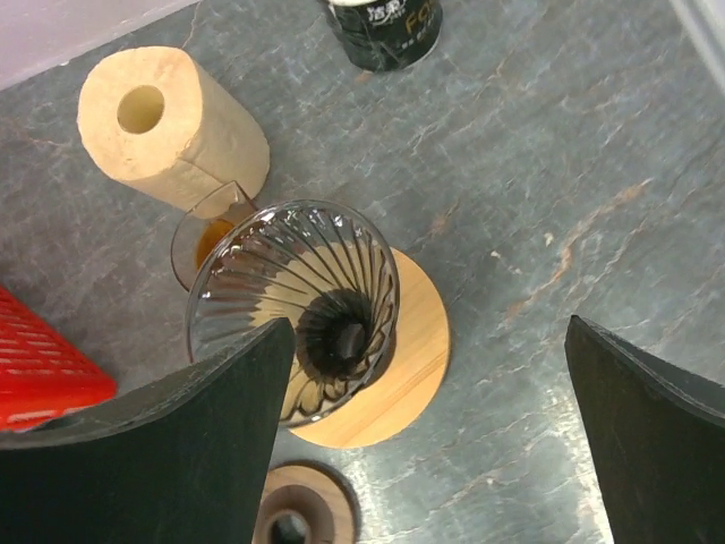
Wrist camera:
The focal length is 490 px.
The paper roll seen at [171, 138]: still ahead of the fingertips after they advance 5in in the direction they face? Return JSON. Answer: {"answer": true}
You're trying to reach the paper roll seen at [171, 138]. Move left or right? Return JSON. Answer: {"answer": "left"}
